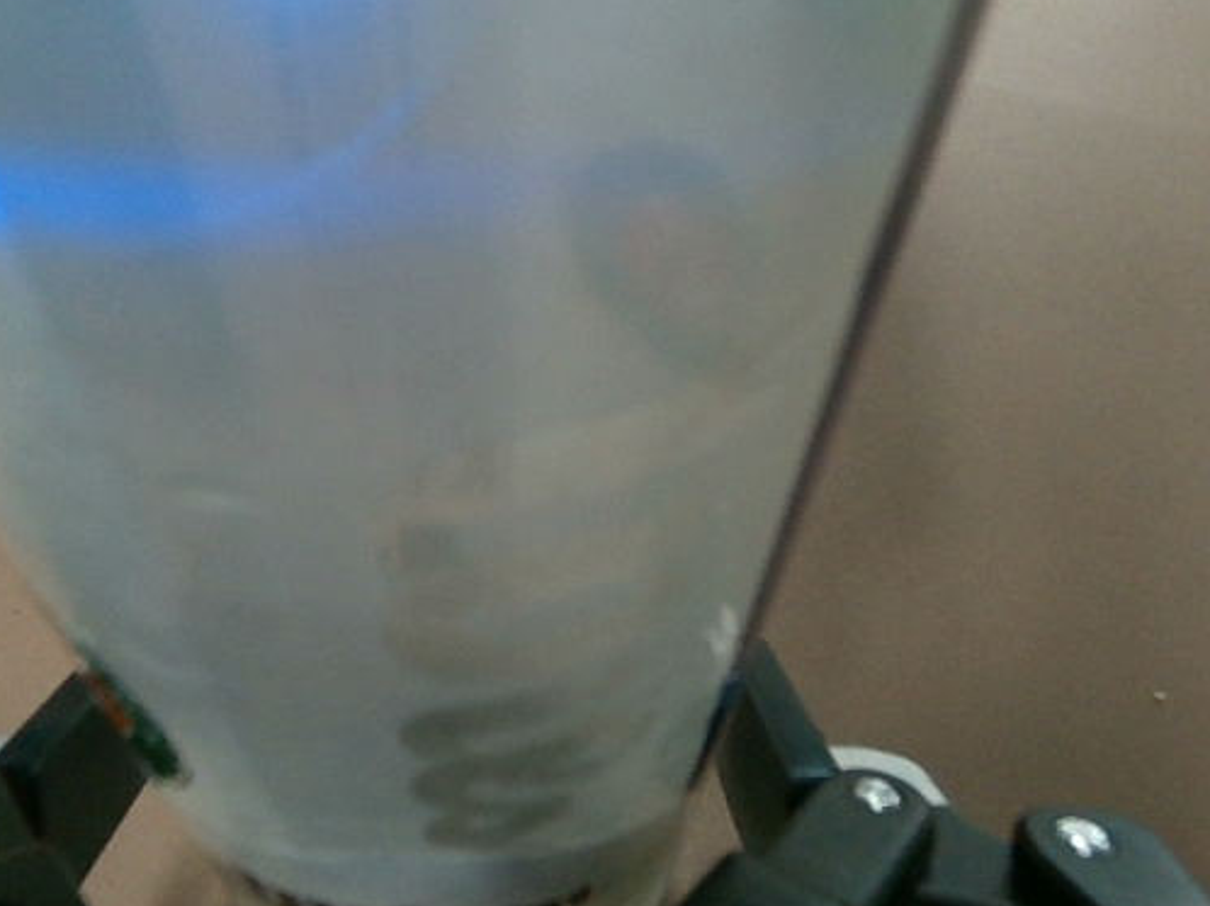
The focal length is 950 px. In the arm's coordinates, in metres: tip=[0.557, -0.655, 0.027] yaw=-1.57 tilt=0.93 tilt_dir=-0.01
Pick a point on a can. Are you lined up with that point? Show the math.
Can: at (419, 353)
Where the gripper would land if lowered straight down: (441, 696)
Error right in the image ≈ 0.001 m
Error up in the image ≈ 0.009 m
Image right, in the arm's axes = (cos(yaw), sin(yaw)) = (cos(-1.57), sin(-1.57)) = (0.001, -1.000)
Image up, in the arm's axes = (-sin(yaw), cos(yaw)) = (1.000, 0.001)
Move = error right × image right + error up × image up = 0.001 × (0.001, -1.000) + 0.009 × (1.000, 0.001) = (0.009, -0.001) m
Target = tip + move = (0.557, -0.655) + (0.009, -0.001) = (0.566, -0.656) m
Length of the move = √(0.009² + (-0.001)²) = 0.009 m
Lined up (within 0.02 m)? 0.009 < 0.02, so yes
